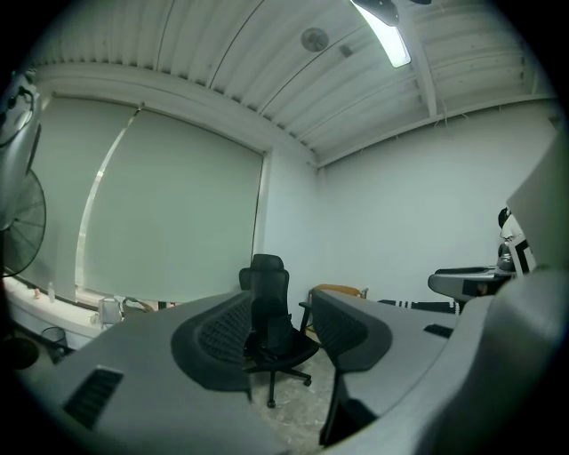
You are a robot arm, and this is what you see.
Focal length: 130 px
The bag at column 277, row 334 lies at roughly 89 cm from the camera.
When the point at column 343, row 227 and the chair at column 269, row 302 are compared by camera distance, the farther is the point at column 343, row 227.
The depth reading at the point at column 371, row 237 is 173 cm.
